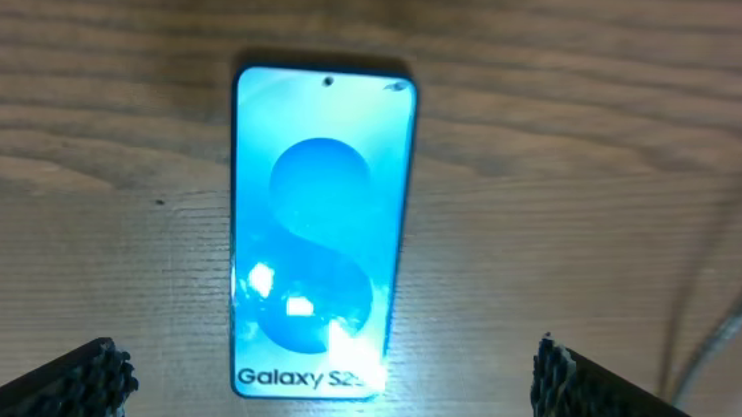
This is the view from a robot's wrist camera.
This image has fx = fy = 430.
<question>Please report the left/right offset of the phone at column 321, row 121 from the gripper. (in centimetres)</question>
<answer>Left 0.5cm</answer>
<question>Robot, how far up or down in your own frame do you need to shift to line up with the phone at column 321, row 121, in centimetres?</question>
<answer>Up 3.0cm</answer>
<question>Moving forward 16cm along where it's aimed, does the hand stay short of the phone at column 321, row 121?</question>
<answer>No</answer>
